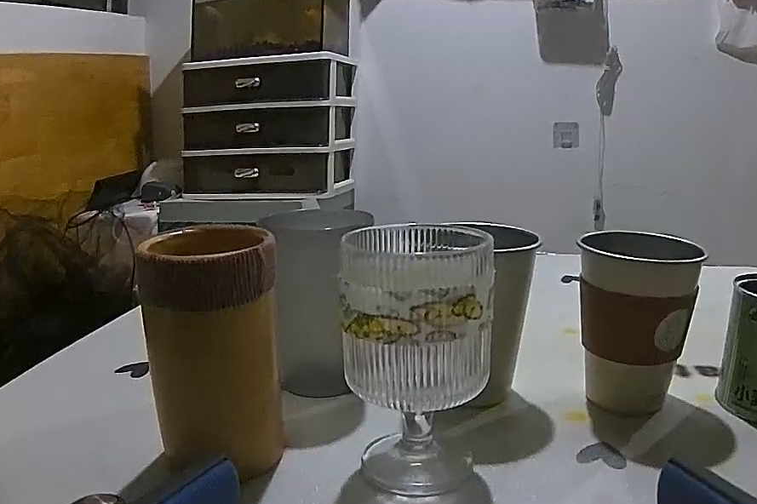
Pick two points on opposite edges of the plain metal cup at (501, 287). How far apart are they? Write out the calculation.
Physical size ≈ 11.0 cm
Opposite edges: (497, 224), (509, 394)
Apparent size = √((509 − 497)² + (394 − 224)²) = 170 px
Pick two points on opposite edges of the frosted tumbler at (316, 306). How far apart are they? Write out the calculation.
Physical size ≈ 12.4 cm
Opposite edges: (316, 210), (316, 397)
Apparent size = 397 − 210 = 187 px
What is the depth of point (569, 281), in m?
0.683
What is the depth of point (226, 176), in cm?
120.3
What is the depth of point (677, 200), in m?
1.300
